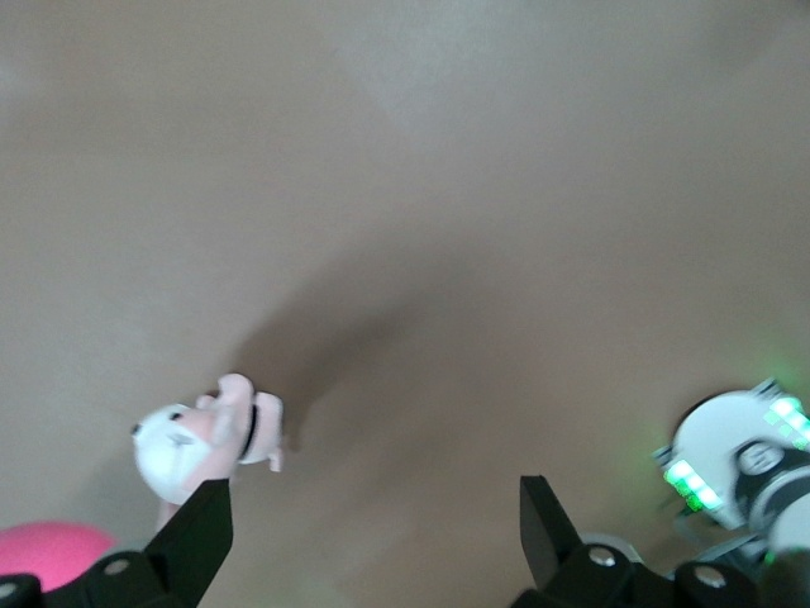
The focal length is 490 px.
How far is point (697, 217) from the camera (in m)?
0.594
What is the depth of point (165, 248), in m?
0.610
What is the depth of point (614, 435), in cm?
69.0
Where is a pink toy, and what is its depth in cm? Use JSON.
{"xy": [186, 446], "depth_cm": 53.5}
